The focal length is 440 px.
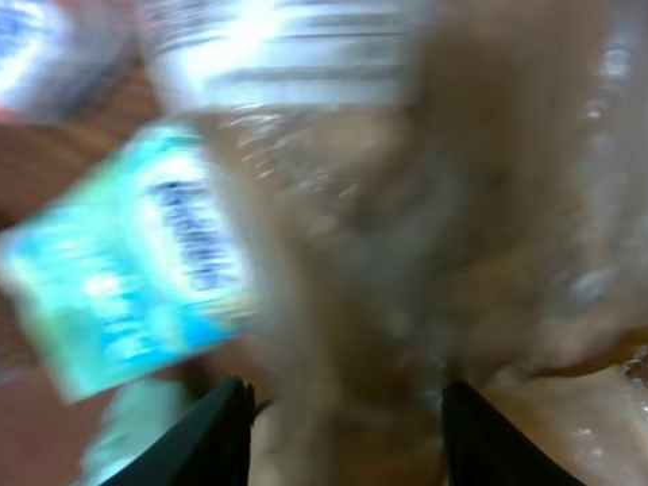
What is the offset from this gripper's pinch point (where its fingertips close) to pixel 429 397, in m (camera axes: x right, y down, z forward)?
(0.020, 0.004, 0.014)

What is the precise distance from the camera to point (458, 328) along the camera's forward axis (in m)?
0.101

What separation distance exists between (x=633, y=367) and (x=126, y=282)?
0.401 ft

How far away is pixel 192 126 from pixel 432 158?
0.056m

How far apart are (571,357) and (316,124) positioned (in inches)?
3.03

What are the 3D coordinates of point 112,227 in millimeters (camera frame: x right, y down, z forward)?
(-52, -4, 112)

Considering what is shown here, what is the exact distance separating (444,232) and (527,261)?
0.75 inches

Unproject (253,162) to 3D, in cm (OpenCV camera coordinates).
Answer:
(-1.5, -1.8, 9.9)

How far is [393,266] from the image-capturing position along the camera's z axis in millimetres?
102

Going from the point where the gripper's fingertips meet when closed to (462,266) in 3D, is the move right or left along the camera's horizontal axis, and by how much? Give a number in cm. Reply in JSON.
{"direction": "right", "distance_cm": 2.5}

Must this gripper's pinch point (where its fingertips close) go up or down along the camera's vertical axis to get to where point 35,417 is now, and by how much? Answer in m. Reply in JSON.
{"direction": "down", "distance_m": 0.036}

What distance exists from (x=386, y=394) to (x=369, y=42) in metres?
0.085

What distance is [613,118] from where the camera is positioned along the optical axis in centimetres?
9.0

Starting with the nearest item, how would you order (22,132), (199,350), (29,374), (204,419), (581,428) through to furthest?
(204,419) → (581,428) → (199,350) → (22,132) → (29,374)

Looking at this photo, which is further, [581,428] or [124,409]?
[124,409]

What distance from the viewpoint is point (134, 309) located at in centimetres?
11.6

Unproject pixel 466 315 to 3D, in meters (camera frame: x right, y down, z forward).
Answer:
(0.033, 0.017, 0.100)

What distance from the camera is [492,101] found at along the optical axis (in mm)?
93

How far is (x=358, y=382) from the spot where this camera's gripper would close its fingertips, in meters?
0.017

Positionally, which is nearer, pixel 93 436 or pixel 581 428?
pixel 581 428

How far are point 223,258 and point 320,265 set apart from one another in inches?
0.90

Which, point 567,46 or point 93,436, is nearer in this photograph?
point 567,46

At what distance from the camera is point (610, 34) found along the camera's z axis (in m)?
0.090

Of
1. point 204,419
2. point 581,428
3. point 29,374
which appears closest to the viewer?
point 204,419

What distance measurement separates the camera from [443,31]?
9.7cm

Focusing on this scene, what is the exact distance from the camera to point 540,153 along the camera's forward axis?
0.297 ft

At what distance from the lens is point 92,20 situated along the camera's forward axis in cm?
11.5
